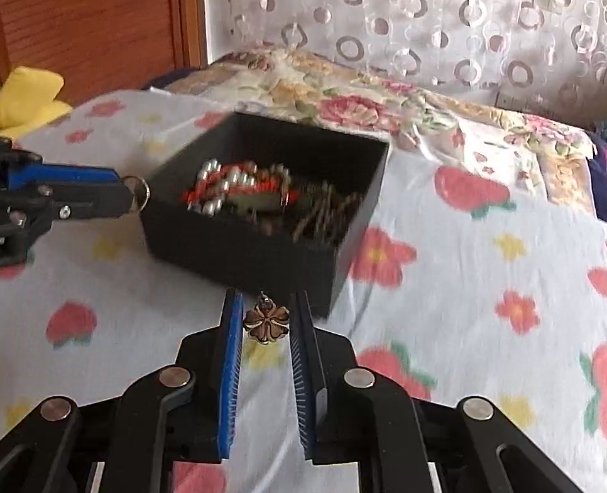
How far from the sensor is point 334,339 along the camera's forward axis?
9.7 centimetres

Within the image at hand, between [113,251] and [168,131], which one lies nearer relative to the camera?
[113,251]

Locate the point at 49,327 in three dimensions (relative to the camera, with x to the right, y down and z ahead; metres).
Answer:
(-0.154, 0.054, 0.197)

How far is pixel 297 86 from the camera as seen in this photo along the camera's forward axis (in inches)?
45.16

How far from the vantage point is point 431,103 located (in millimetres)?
1158

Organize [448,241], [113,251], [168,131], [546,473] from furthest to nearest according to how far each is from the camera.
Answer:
1. [168,131]
2. [448,241]
3. [113,251]
4. [546,473]

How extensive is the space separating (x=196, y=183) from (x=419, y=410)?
23.0cm

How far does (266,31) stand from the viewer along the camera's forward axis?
1975 mm

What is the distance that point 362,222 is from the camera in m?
0.238

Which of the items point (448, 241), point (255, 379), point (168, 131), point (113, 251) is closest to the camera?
point (255, 379)

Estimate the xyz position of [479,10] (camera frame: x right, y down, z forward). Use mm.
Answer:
(908, -1122, 1507)

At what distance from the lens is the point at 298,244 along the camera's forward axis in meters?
0.187

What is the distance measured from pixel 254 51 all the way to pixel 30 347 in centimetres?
135.9

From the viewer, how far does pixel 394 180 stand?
1.094 ft

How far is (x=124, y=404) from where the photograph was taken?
68 millimetres

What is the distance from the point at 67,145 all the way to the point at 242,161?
0.716 feet

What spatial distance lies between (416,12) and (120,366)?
2.023 metres

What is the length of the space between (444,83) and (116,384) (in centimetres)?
208.1

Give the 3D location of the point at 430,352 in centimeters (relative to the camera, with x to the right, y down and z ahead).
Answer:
(7.3, 6.1, 20.8)

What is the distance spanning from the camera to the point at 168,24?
1117 millimetres

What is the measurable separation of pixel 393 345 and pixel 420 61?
1.971m

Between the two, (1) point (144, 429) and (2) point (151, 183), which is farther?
(2) point (151, 183)

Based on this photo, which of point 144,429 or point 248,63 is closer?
point 144,429
